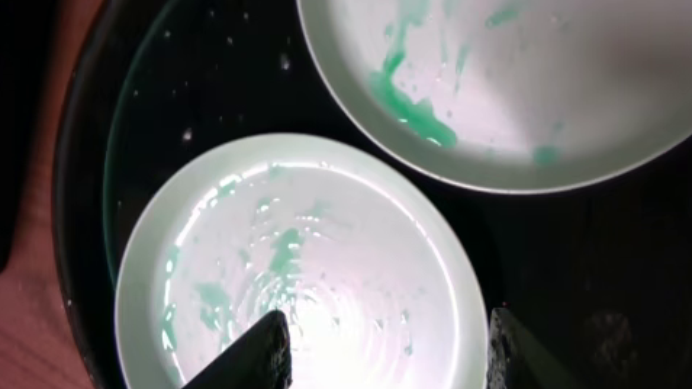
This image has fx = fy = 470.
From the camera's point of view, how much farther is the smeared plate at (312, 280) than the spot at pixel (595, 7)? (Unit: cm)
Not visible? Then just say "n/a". 5.8cm
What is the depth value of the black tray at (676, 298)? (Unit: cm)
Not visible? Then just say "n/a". 18.4cm
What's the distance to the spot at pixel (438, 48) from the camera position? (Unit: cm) 20.1cm
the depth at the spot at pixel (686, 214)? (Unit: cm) 18.0cm
